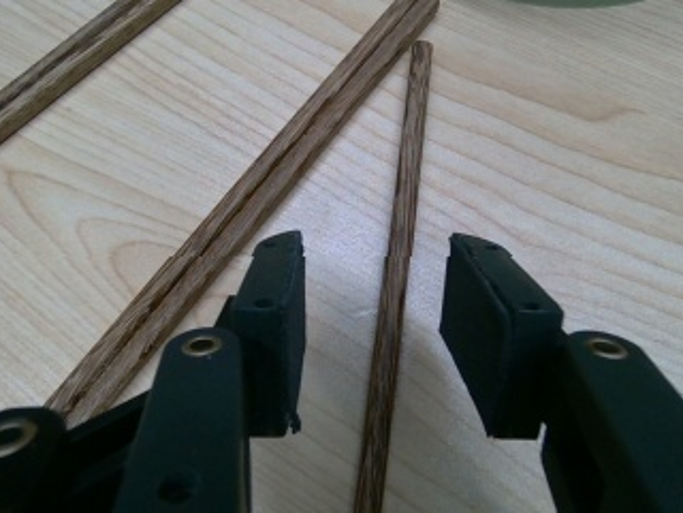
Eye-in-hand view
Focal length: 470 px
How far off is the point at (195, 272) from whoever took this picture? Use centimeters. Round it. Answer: roughly 12 cm
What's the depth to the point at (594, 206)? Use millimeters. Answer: roughly 137 mm
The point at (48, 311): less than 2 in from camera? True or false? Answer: false
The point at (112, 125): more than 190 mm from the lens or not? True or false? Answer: false
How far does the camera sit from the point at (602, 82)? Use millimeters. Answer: roughly 158 mm
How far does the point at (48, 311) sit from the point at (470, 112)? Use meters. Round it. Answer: roughly 0.14 m
